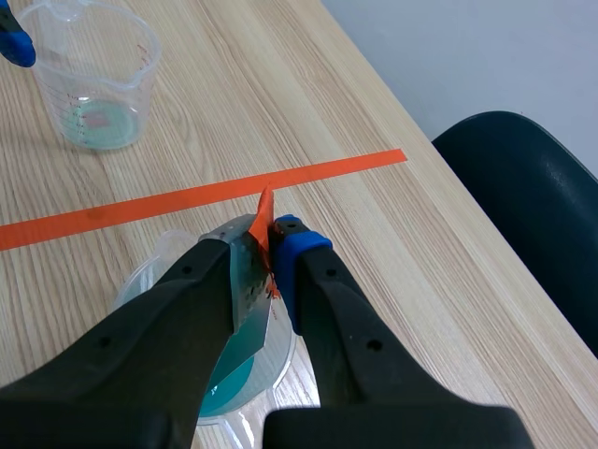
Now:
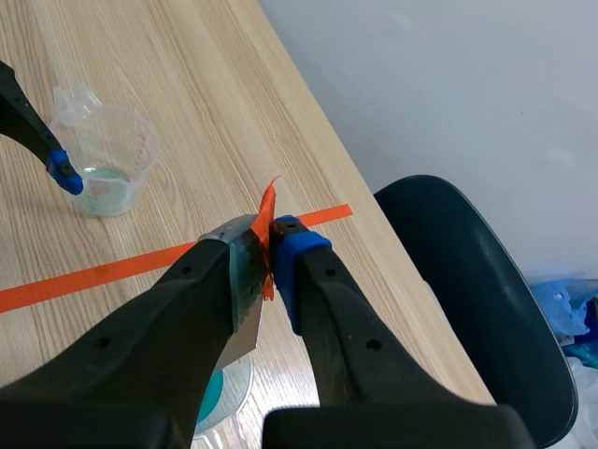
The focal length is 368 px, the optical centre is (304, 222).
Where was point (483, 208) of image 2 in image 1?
hidden
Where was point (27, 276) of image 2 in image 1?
[1, 217]
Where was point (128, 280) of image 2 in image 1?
[130, 225]
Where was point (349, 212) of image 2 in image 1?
[404, 158]
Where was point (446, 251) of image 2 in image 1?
[528, 200]
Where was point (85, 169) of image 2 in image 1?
[79, 99]
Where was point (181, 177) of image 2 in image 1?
[197, 113]
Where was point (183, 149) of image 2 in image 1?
[199, 84]
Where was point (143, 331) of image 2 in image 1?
on the gripper
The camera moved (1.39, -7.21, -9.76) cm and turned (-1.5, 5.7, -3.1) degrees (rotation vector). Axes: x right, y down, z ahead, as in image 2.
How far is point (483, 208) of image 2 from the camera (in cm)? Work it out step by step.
Same point in image 1: hidden, so can't triangulate
Depth by eye ≈ 133.7 cm
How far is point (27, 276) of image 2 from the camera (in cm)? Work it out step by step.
Same point in image 1: (1, 217)
Lens distortion: too large to triangulate
Depth by eye ≈ 33.2 cm
